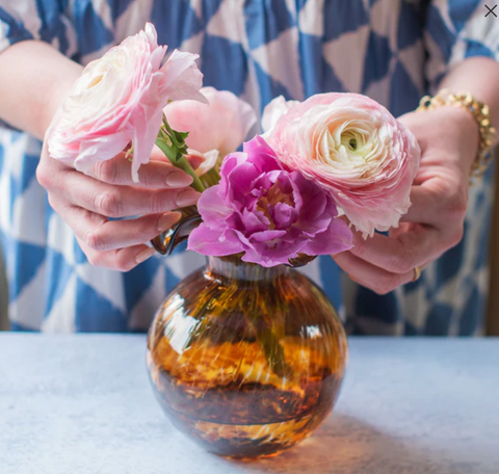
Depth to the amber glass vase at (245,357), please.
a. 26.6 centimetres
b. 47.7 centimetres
b.

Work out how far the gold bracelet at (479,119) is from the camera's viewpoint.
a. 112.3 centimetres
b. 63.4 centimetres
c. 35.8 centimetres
b.

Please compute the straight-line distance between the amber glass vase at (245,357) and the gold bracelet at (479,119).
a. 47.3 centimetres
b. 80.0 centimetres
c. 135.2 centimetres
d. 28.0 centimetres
d.

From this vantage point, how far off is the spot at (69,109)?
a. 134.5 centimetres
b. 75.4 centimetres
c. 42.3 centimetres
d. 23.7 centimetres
c.

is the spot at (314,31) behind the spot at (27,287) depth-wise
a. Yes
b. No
b.

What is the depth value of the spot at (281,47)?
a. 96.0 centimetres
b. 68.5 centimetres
b.

